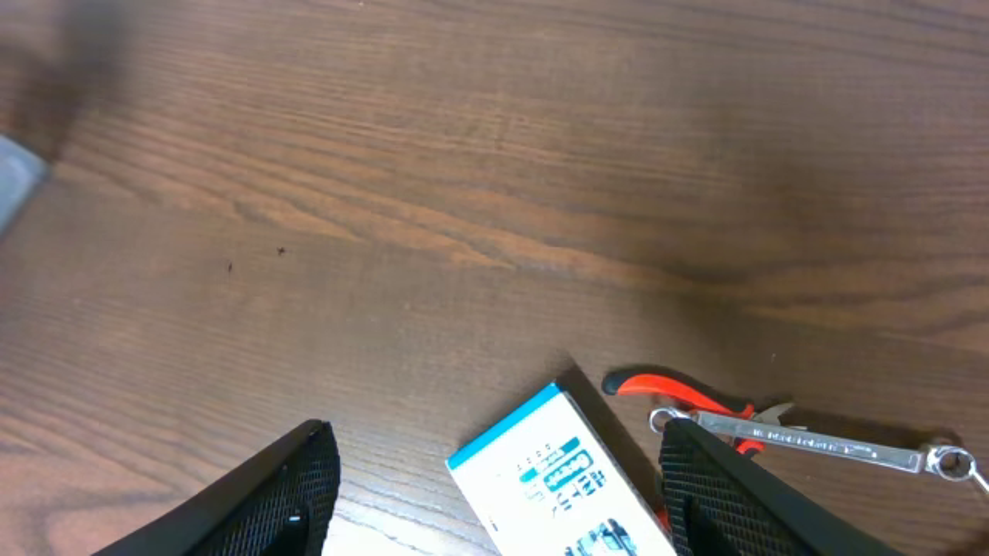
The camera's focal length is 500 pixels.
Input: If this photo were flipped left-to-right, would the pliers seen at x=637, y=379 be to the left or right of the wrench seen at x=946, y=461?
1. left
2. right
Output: 2.
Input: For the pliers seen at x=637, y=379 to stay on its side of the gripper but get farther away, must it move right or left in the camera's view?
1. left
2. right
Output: 2.
